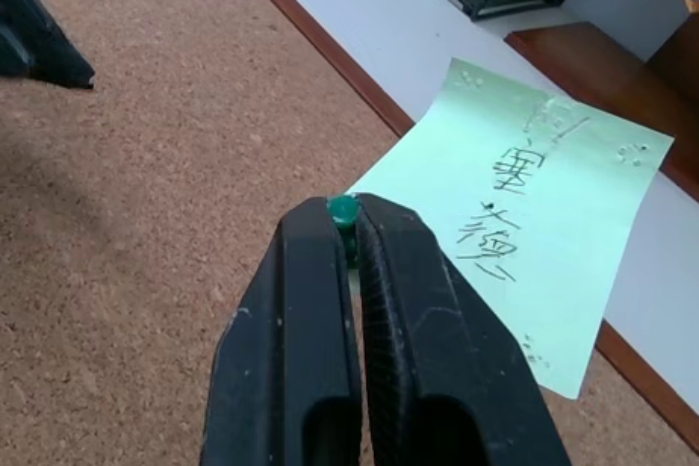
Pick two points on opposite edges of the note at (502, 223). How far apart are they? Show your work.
Actual span: about 5.8 cm
Opposite edges: (367, 173), (618, 266)
Span in the image = sqrt((618 - 367)^2 + (266 - 173)^2) = 268 px
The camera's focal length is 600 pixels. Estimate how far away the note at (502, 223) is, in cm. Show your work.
Distance = focal length * actual span / span in the image = 600 * 5.8 / 268 = 13.0 cm
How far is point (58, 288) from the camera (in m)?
0.176
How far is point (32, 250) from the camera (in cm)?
18.1
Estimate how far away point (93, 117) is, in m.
0.232
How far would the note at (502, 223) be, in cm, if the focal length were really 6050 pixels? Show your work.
Distance = focal length * actual span / span in the image = 6050 * 5.8 / 268 = 130.9 cm
